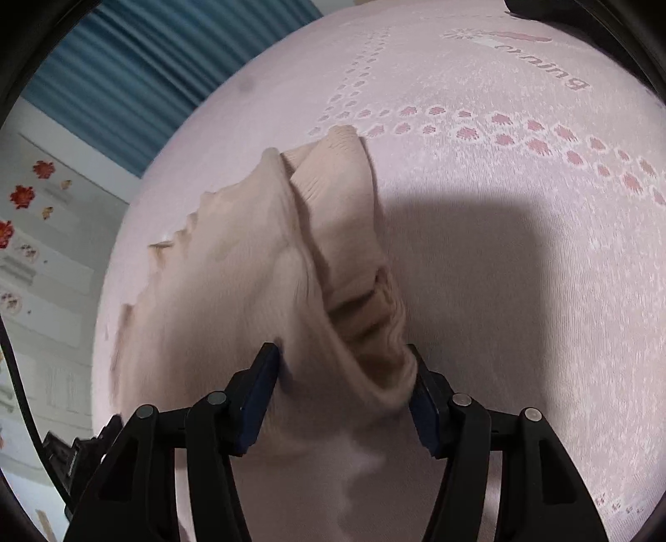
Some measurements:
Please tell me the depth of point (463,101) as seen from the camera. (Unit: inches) 5.8 in
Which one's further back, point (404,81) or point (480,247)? Point (404,81)
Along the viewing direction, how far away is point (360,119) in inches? 7.7 in
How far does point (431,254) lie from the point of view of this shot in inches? 4.9 in
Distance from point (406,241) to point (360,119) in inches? 5.5 in
